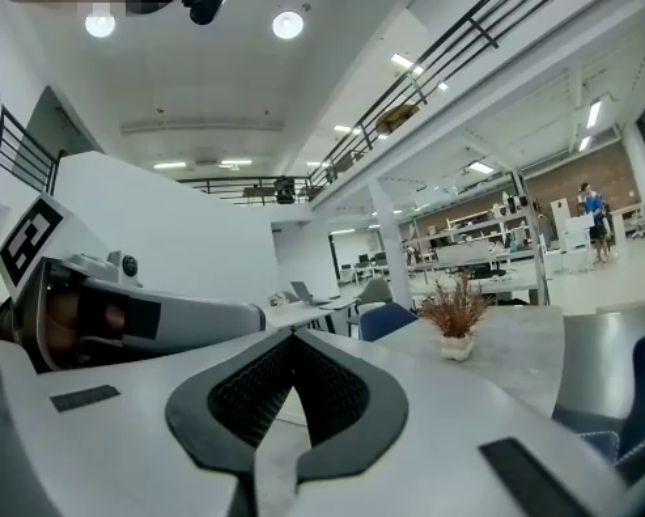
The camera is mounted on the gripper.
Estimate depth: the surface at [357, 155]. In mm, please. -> ~3924 millimeters
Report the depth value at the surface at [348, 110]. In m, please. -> ~4.567 meters
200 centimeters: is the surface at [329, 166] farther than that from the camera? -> yes
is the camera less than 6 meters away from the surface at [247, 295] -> yes
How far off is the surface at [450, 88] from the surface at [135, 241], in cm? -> ~472.7 centimeters
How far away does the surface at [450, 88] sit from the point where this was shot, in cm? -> ~176.6 centimeters
